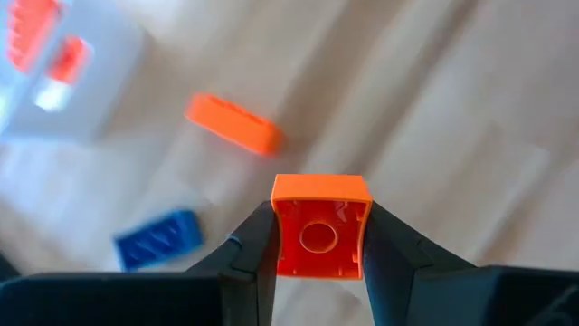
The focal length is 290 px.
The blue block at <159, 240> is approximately 3.4 centimeters in width.
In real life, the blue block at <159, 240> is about 6.8 centimeters long.
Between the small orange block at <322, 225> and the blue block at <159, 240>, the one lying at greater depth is the blue block.
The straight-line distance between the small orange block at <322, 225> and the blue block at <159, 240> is 17.8 centimeters.
